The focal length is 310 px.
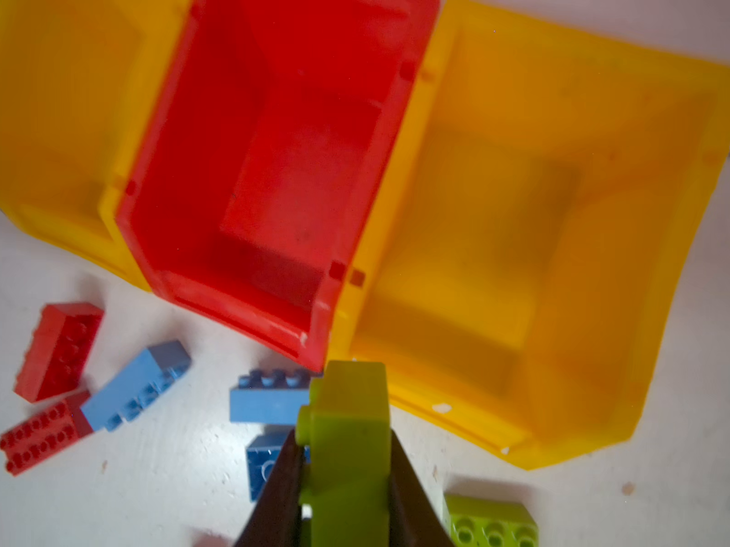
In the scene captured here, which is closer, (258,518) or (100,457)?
(258,518)

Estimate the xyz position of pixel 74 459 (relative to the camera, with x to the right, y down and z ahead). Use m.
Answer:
(-0.229, 0.137, 0.220)

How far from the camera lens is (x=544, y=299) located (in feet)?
0.653

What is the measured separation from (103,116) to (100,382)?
19.6cm

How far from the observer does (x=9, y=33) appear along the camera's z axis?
0.523ft

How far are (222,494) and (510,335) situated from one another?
224 millimetres

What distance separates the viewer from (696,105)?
132mm

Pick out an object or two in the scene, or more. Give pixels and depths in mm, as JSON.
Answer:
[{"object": "lime green lego", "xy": [348, 449], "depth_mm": 74}]

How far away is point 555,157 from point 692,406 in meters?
0.158

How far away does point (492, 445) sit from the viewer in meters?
0.170

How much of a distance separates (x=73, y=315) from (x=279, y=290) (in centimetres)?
14.9

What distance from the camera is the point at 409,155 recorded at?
13.6 cm

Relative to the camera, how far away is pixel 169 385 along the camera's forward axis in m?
0.210

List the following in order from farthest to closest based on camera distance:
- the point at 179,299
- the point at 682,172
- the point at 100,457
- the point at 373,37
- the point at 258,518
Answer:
the point at 100,457 > the point at 179,299 > the point at 373,37 > the point at 682,172 > the point at 258,518

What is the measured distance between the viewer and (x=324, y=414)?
0.244ft

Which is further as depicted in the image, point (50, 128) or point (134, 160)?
point (50, 128)

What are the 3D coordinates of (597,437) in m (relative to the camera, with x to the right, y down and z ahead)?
(0.092, 0.061, 0.132)

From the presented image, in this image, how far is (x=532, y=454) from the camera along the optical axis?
160mm
